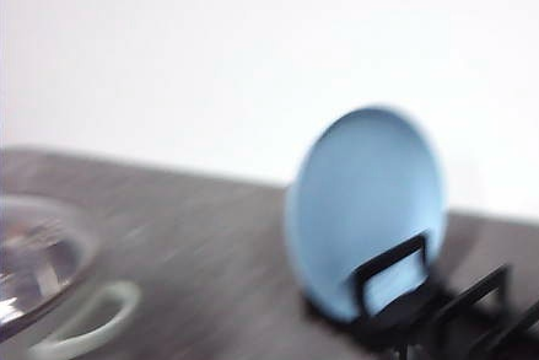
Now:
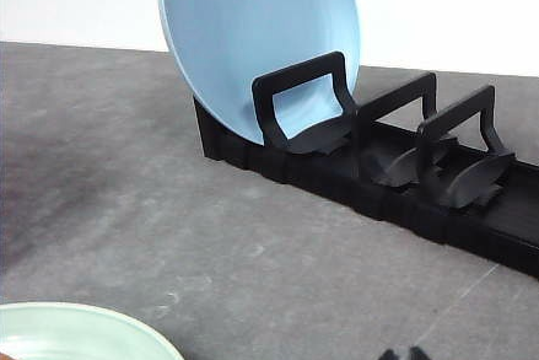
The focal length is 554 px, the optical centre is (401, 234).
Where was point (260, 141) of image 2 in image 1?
[351, 319]
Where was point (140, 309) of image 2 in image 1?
out of view
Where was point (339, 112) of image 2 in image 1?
[419, 282]
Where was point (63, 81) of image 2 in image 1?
[187, 218]
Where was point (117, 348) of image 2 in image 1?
out of view
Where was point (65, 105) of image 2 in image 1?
[190, 247]
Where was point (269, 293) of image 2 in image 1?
out of view
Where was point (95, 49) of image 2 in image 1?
[213, 179]
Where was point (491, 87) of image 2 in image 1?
out of view
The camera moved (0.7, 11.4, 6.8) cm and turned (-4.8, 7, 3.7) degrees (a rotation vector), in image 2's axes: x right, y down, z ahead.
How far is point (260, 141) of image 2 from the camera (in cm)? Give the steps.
Same point in image 1: (351, 319)
Lens distortion: small
Corrected for the turn = (351, 319) rotated by (4.8, -7, -3.7) degrees = (287, 278)
Parallax in y = 278 - 141 = 137 px
Pixels from centre = 278 - 234 = 44 px
Depth = (focal length * move down - pixels from centre * move ahead) / parallax = (554 * 11.4 - 44 * 6.8) / 137 = (6315.6 - 299.2) / 137 = 6016.4 / 137 = 43.9 cm
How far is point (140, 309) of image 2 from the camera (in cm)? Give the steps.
Same point in image 1: out of view, so can't triangulate
Depth by eye ~ 31.8 cm
